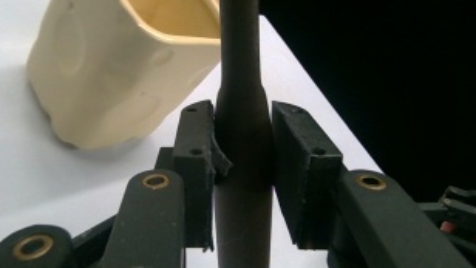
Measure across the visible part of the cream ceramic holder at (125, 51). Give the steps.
True size ≈ 9.7 cm
Opposite edges: (46, 15), (200, 81)
Size in pixels = √((200 − 46)² + (81 − 15)²) = 168 px
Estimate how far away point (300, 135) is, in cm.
8.4
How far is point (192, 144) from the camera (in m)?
0.082
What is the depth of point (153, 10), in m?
0.240
